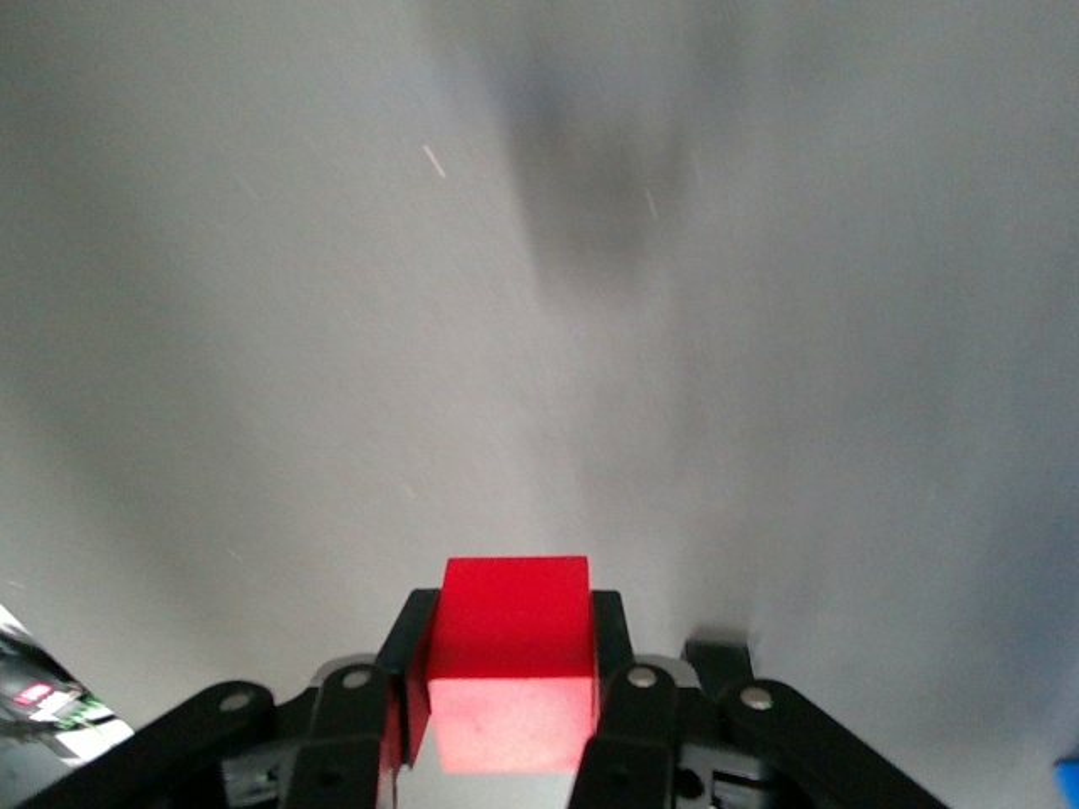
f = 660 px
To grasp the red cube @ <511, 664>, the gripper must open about 3.3 cm.
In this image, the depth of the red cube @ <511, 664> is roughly 12.7 cm.
